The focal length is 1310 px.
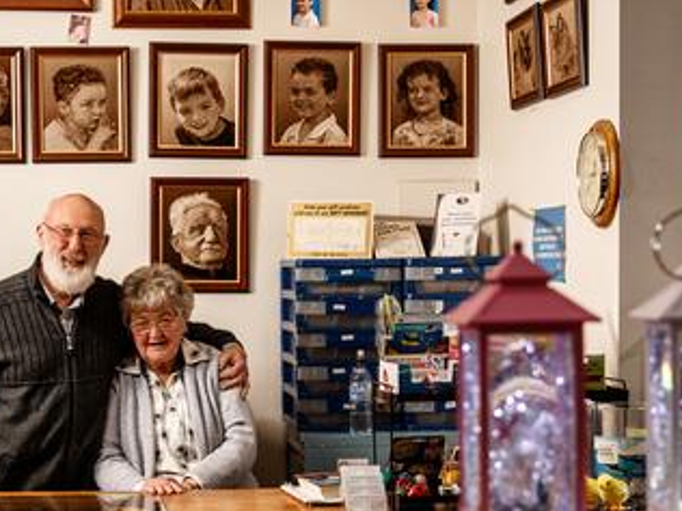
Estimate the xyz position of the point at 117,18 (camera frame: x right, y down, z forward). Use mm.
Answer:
(-964, -1025, 5639)

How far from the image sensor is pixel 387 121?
5.86 metres

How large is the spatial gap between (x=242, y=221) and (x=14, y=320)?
128 centimetres

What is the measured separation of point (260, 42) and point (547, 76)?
4.83ft

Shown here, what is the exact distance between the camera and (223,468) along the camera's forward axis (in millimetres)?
4460

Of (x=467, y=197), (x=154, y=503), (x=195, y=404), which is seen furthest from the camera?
(x=467, y=197)

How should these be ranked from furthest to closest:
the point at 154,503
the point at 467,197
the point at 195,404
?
1. the point at 467,197
2. the point at 195,404
3. the point at 154,503

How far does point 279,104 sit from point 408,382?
4.85 feet

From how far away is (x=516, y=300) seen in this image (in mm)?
2070

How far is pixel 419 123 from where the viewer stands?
588 cm

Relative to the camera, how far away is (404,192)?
231 inches

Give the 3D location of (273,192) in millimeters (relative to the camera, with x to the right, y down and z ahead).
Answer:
(-300, -276, 5782)

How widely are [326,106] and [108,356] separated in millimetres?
1663

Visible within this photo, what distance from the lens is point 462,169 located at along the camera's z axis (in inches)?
232

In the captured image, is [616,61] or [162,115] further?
[162,115]

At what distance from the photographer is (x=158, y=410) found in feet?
15.2

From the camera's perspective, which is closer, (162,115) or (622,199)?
(622,199)

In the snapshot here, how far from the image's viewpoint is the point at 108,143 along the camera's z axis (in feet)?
18.5

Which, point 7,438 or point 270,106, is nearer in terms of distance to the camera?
point 7,438

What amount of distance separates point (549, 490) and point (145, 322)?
2801 mm

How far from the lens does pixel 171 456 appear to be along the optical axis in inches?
180

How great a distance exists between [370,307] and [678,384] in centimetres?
323

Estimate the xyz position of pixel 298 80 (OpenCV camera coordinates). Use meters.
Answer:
(-0.19, -0.77, 5.78)
